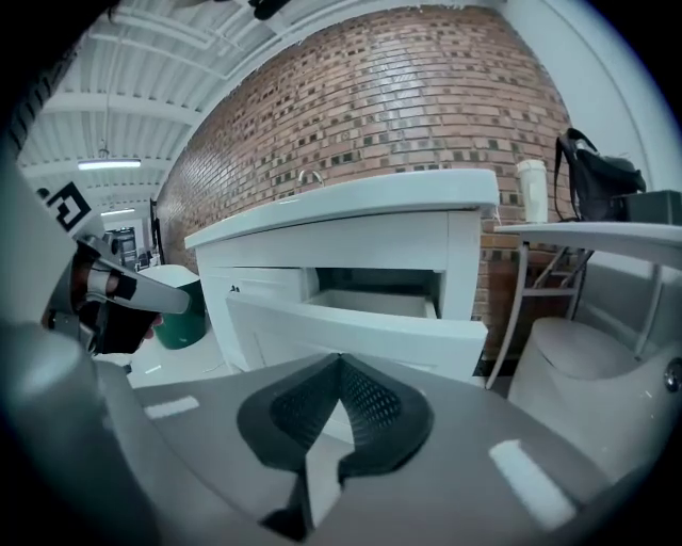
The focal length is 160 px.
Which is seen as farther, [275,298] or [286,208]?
[275,298]

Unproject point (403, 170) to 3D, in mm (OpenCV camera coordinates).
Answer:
(266, -453, 614)

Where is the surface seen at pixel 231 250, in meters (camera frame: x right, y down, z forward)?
(-0.348, -0.073, 0.447)

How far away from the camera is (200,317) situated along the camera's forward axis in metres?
1.116

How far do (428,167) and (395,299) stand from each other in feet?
2.010

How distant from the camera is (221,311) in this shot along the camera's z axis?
1.927ft

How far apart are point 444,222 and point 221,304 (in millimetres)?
776

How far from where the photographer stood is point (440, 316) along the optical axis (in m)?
0.249

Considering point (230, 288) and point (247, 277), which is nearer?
point (247, 277)

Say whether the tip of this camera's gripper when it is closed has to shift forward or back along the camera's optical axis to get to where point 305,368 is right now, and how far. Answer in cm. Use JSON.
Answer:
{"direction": "back", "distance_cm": 2.1}

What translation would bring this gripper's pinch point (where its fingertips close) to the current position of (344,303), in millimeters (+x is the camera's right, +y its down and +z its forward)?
(12, 20, 281)

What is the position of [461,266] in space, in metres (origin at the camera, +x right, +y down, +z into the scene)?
(0.183, -0.011, 0.215)

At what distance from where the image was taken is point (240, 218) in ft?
1.149

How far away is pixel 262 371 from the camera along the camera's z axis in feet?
0.244

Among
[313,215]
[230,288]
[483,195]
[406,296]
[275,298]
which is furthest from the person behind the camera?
[230,288]

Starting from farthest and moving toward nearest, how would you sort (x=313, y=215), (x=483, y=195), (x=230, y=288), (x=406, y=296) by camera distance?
(x=230, y=288) → (x=406, y=296) → (x=313, y=215) → (x=483, y=195)

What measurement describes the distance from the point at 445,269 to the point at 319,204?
0.231 m

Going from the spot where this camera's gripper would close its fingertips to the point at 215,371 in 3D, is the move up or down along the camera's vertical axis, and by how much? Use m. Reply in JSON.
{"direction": "down", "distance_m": 0.608}

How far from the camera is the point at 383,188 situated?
212mm

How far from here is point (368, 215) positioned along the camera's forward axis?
25.7 cm

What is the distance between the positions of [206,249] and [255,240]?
348mm

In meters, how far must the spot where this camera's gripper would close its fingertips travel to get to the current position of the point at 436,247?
0.212

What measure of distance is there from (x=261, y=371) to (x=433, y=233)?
0.855 ft

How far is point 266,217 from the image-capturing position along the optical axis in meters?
0.312

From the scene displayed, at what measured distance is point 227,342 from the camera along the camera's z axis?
0.636m

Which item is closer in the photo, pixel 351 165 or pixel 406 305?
pixel 406 305

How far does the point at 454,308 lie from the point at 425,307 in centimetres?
5.8
